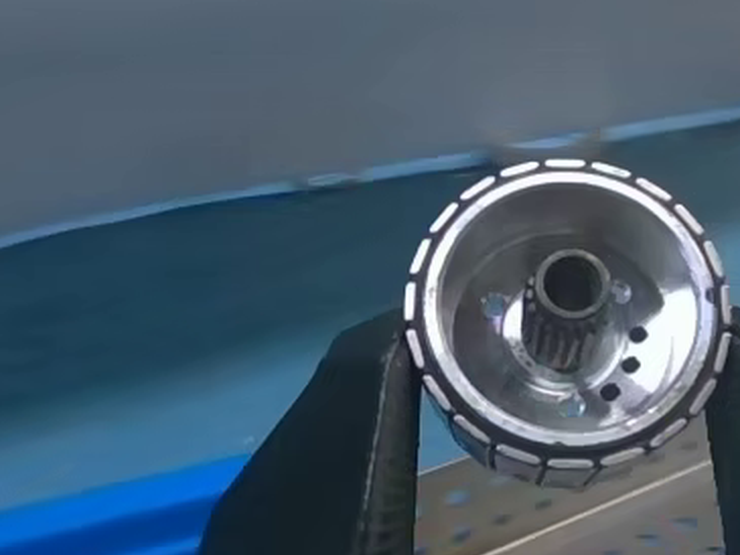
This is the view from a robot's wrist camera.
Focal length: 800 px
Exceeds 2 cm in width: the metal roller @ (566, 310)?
Yes.

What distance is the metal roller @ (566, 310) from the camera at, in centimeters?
9.8 cm.

